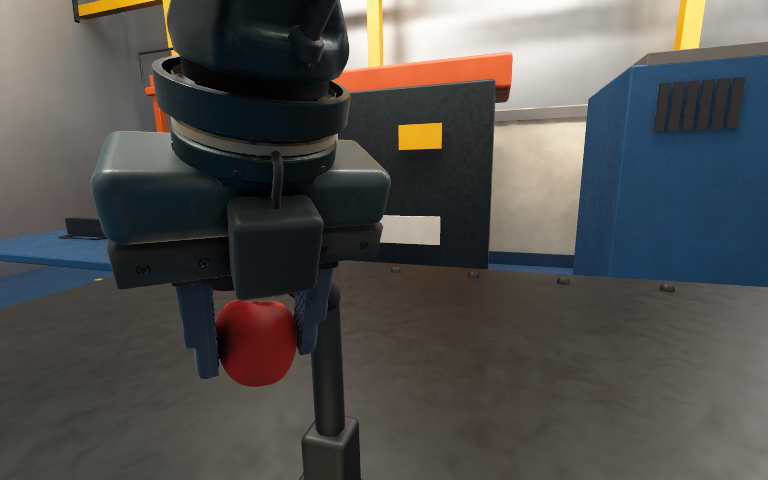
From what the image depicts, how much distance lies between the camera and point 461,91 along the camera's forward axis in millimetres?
3508

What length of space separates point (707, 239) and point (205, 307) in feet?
12.13

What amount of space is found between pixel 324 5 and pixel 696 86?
11.705 feet

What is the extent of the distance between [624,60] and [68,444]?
18.221ft

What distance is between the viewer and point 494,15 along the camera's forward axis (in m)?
4.51

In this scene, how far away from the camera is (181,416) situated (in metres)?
0.64

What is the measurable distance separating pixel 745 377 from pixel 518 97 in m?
4.56

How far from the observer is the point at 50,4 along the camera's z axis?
17.016ft

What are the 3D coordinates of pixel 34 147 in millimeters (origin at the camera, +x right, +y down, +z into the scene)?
(-5061, -1339, 5077)

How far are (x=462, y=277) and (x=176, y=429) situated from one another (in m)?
1.08

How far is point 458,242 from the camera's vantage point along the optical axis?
12.490ft

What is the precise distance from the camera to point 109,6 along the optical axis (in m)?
5.30

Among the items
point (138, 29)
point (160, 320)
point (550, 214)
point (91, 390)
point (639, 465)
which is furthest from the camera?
point (138, 29)

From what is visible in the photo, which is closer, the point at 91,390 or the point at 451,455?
the point at 451,455

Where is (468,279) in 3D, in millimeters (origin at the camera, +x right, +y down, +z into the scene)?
(336, 157, 1396)

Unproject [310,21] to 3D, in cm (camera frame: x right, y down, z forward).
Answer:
(-2.1, -6.4, 10.2)

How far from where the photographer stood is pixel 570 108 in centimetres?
436.8

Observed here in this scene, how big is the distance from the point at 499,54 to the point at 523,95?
54.72 inches

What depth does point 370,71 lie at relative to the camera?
3786 millimetres

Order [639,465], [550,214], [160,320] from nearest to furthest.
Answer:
[639,465], [160,320], [550,214]

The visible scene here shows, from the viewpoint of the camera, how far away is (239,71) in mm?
107

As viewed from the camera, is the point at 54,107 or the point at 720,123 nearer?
the point at 720,123

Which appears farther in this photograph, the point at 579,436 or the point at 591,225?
the point at 591,225
